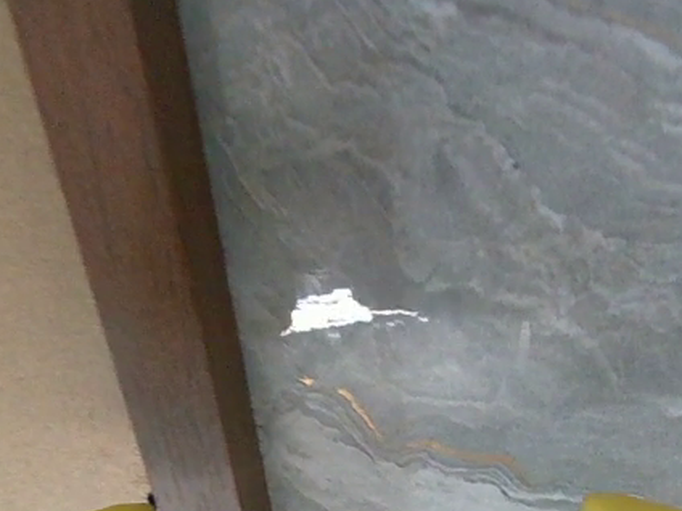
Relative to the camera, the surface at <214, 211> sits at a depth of 99 mm.
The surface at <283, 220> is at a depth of 99 mm.
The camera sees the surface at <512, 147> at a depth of 91 mm.
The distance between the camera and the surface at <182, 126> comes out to 90 mm.
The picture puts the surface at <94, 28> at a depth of 81 mm.
